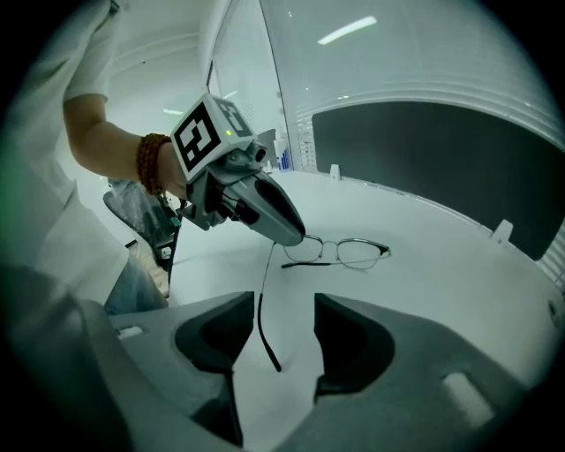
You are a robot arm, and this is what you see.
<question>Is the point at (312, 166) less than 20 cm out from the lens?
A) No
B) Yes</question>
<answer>A) No</answer>
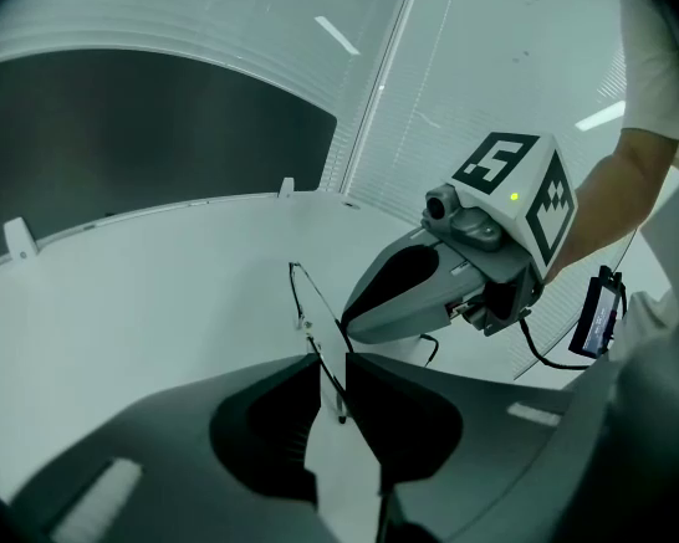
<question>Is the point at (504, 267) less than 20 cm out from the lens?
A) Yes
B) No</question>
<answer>A) Yes</answer>
